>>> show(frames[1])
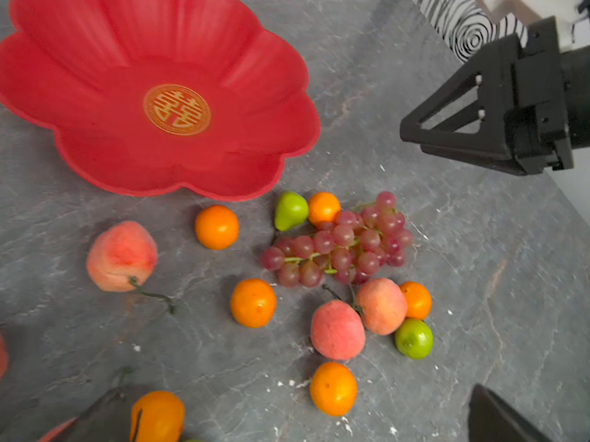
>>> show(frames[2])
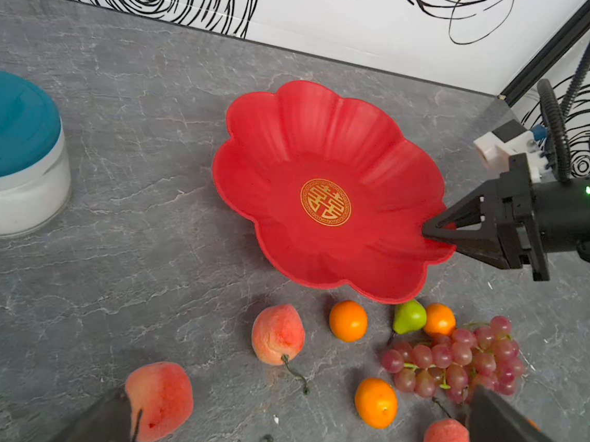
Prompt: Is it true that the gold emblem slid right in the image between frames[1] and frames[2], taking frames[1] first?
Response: yes

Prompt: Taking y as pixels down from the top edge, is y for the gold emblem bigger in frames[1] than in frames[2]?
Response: no

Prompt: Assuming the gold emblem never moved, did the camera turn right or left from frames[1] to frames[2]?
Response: left

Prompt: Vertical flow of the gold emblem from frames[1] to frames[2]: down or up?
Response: down

